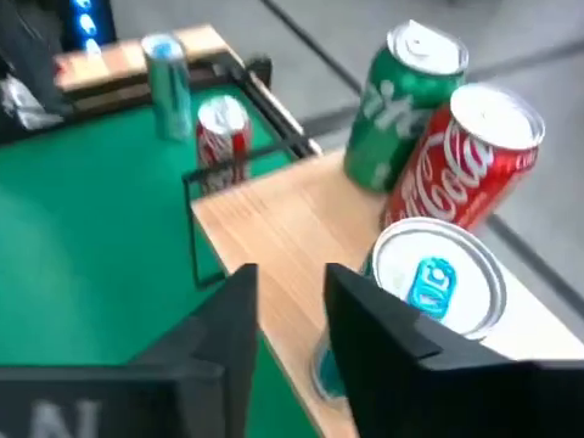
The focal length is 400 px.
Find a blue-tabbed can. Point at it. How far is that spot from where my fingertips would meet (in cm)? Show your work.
Where the fingertips would meet: at (300, 282), depth ~ 10.9 cm
Blue-tabbed can: at (162, 48), depth ~ 48.1 cm
Ahead = object depth - fingertip depth = 48.1 - 10.9 = 37.2 cm
Right of the fingertips ~ -13.2 cm
Down from the fingertips ~ -22.3 cm
Distance = sqrt(ahead**2 + right**2 + down**2) = sqrt(37.2**2 + (-13.2)**2 + (-22.3)**2) = 45.3 cm
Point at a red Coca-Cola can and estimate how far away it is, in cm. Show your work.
Position in the image: (473, 157)
Opposite edges: (419, 142), (508, 192)
Span in the image = sqrt((508 - 419)**2 + (192 - 142)**2) = 102 px
True span ~ 5.9 cm
Depth = focal length * true span / span in the image = 400 * 5.9 / 102 = 23.1 cm
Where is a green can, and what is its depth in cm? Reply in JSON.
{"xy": [419, 62], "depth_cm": 25.4}
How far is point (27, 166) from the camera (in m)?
0.527
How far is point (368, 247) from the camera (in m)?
0.313
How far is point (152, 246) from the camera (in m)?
0.468
